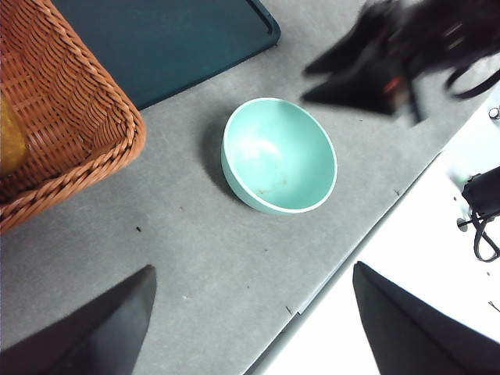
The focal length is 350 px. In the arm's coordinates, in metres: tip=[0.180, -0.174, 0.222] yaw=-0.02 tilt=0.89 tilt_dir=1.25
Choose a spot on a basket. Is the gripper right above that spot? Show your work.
Basket: at (63, 118)
Spot straight below the gripper: (172, 330)
Offset right in the image ≈ -0.114 m
Offset up in the image ≈ 0.166 m
Image right, in the arm's axes = (cos(yaw), sin(yaw)) = (cos(-0.02), sin(-0.02)) = (1.000, -0.020)
Image up, in the arm's axes = (-sin(yaw), cos(yaw)) = (0.020, 1.000)
Move = offset right * image right + offset up * image up = -0.114 * (1.000, -0.020) + 0.166 * (0.020, 1.000) = (-0.111, 0.168) m
Goal = tip + move = (0.180, -0.174) + (-0.111, 0.168) = (0.069, -0.006) m
Length of the move = sqrt((-0.111)^2 + 0.168^2) = 0.201 m
Lined up (within 0.02 m)? 0.201 >= 0.02, so no
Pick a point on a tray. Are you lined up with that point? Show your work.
Tray: at (173, 39)
Spot straight below the gripper: (172, 330)
Offset right in the image ≈ -0.034 m
Offset up in the image ≈ 0.298 m
Image right, in the arm's axes = (cos(yaw), sin(yaw)) = (cos(-0.02), sin(-0.02)) = (1.000, -0.020)
Image up, in the arm's axes = (-sin(yaw), cos(yaw)) = (0.020, 1.000)
Move = offset right * image right + offset up * image up = -0.034 * (1.000, -0.020) + 0.298 * (0.020, 1.000) = (-0.028, 0.299) m
Goal = tip + move = (0.180, -0.174) + (-0.028, 0.299) = (0.152, 0.125) m
Length of the move = sqrt((-0.028)^2 + 0.299^2) = 0.300 m
Lined up (within 0.02 m)? 0.300 >= 0.02, so no
